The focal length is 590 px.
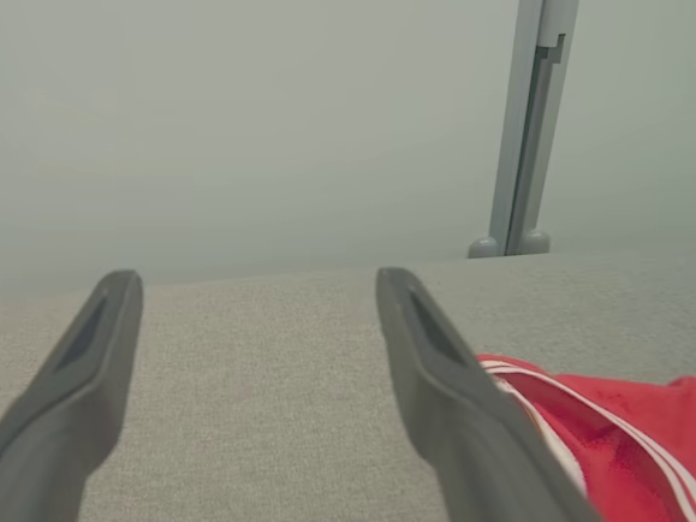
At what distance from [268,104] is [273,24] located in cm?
8.9

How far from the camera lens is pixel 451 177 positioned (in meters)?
0.787

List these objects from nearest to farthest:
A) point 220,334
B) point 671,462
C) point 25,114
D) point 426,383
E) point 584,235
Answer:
point 426,383, point 671,462, point 220,334, point 25,114, point 584,235

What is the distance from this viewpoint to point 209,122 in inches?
26.80

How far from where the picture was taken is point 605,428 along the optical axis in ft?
0.928

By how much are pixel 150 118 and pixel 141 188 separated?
0.288ft

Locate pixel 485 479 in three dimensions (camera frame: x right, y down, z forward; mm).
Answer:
(17, 27, 75)

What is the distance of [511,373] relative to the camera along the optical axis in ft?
0.973

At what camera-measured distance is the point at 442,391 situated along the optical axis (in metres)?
0.085

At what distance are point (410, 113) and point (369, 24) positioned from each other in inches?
4.70

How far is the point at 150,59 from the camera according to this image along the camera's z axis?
63.4 centimetres

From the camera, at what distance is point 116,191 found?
0.691 m

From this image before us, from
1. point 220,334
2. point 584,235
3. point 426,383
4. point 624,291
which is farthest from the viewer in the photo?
point 584,235

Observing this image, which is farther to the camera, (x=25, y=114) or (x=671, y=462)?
(x=25, y=114)

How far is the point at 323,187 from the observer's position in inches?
29.59

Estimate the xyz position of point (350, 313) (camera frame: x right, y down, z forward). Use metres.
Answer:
(0.001, 0.038, 0.436)

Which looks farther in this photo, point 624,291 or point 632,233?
point 632,233

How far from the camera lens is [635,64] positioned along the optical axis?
30.36 inches

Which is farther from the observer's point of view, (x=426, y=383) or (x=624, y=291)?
(x=624, y=291)

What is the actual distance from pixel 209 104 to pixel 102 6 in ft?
0.510

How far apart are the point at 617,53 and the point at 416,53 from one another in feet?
0.846

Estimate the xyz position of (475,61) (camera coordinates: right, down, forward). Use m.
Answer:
(0.152, -0.240, 0.725)

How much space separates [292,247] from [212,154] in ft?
0.541
